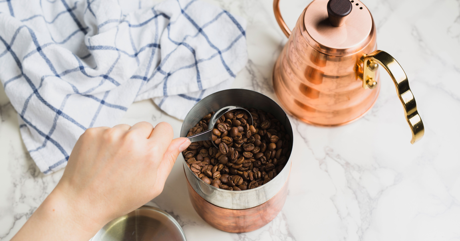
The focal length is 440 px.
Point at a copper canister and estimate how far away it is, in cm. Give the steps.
Location: (237, 201)
Endpoints: (234, 88), (239, 232)
Span in the image = √((239 - 234)² + (232 - 88)²) = 144 px
True span ≈ 14.5 cm
Distance = focal length × true span / span in the image = 440 × 14.5 / 144 = 44.3 cm
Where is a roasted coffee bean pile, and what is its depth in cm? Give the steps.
Location: (239, 150)
Endpoints: (186, 161), (289, 140)
Span in the image = √((289 - 186)² + (161 - 140)²) = 105 px
True span ≈ 10.8 cm
Distance = focal length × true span / span in the image = 440 × 10.8 / 105 = 45.3 cm
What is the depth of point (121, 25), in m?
0.530
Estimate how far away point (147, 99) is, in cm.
54.3
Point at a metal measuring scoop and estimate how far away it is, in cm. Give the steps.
Location: (213, 122)
Endpoints: (190, 141), (243, 108)
Span in the image = √((243 - 190)² + (141 - 108)²) = 62 px
True span ≈ 6.3 cm
Distance = focal length × true span / span in the image = 440 × 6.3 / 62 = 44.7 cm
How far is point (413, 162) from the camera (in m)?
0.507
